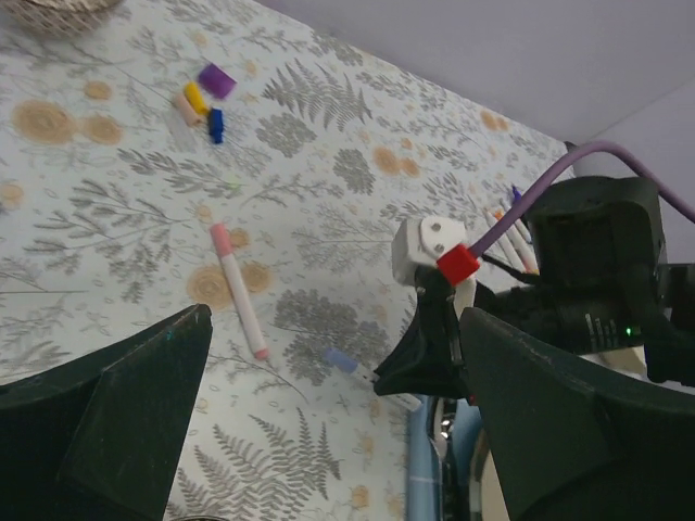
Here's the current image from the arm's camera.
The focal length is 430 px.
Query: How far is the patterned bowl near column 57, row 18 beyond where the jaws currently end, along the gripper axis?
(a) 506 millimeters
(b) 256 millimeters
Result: b
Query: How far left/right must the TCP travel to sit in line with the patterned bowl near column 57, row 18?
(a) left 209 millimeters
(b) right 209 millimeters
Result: a
